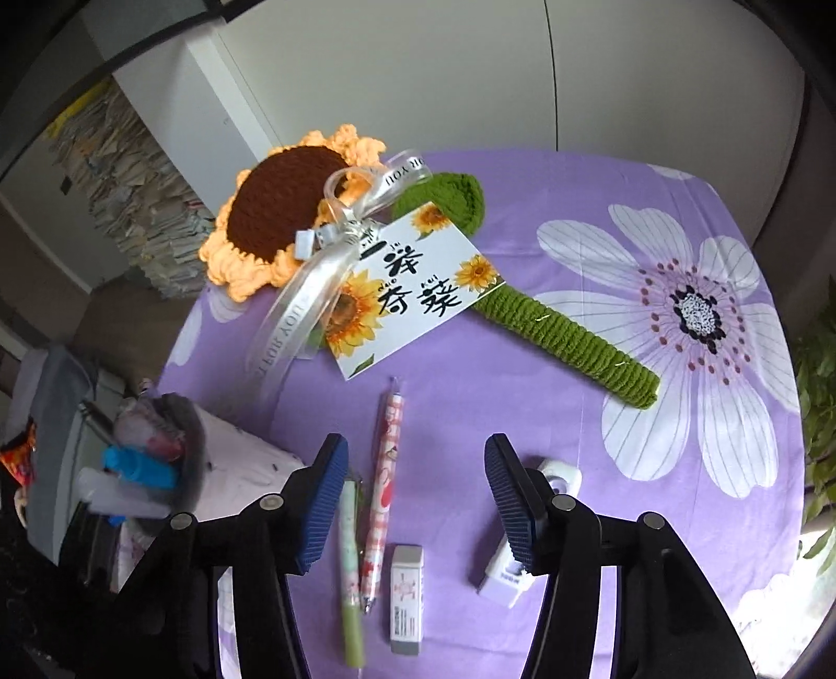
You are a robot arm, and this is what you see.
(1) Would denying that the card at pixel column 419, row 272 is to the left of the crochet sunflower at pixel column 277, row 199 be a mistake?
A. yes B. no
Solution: B
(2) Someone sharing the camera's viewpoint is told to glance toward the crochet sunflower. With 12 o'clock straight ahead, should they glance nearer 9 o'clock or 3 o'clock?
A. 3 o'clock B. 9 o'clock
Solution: B
